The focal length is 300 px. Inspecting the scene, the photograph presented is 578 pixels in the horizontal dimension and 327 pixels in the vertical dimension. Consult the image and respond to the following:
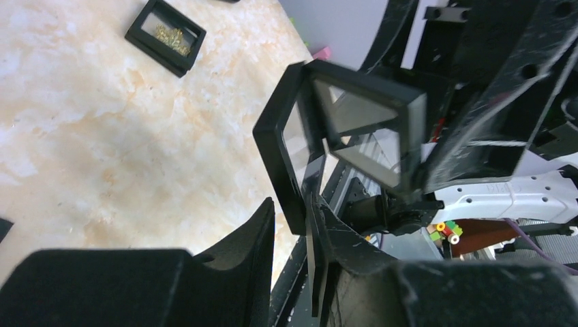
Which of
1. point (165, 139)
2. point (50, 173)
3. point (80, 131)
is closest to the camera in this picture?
point (50, 173)

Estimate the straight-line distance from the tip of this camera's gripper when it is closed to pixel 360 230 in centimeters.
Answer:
38.1

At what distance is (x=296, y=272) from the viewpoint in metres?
0.392

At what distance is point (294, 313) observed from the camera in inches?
14.12

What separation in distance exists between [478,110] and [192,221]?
0.858 ft

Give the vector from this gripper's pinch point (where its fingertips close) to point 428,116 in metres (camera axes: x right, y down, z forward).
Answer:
(0.100, -0.054, 0.068)

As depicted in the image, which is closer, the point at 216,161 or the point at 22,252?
the point at 22,252

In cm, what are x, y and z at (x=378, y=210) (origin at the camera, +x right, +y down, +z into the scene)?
(13.8, 7.7, 48.0)

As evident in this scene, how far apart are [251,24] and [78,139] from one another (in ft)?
1.184

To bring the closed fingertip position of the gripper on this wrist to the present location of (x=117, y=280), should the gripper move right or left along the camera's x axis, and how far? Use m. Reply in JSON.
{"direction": "left", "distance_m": 0.019}

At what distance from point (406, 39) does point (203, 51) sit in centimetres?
27.9

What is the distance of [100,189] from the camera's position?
0.243 m

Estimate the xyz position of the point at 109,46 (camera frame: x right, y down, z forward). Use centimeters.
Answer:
(-18.5, -11.7, 29.2)

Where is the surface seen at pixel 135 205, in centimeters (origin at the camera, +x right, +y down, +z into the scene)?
(-14.1, 3.7, 26.0)

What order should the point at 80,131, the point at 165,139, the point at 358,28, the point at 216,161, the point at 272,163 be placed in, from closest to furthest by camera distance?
1. the point at 272,163
2. the point at 80,131
3. the point at 165,139
4. the point at 216,161
5. the point at 358,28

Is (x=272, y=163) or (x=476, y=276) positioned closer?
(x=476, y=276)

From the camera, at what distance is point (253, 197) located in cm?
37.6

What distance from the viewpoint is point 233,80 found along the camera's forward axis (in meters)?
0.421

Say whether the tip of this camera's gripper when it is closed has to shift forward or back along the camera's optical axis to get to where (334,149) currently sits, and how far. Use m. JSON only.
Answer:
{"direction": "forward", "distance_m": 0.030}

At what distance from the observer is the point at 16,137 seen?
212 mm

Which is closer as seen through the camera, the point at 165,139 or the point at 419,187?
the point at 419,187

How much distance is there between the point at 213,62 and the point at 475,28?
1.041ft

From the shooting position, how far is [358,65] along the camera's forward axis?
0.704 meters

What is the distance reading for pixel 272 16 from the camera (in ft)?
1.906

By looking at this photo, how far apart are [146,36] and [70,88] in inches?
3.83

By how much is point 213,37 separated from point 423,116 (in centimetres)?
37.8

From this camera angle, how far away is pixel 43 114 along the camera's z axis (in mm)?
230
